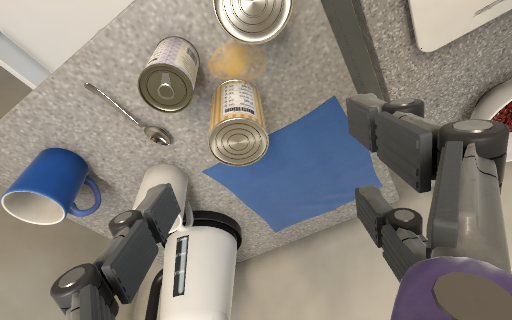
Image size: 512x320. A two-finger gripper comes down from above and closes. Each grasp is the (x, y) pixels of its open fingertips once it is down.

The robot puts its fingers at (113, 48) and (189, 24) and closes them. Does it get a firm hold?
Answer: No

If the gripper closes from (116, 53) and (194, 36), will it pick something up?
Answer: No

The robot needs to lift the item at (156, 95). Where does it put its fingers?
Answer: [[135, 61], [202, 92]]

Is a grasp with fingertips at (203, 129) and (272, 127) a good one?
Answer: Yes

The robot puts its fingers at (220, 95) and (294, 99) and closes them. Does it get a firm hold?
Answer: No

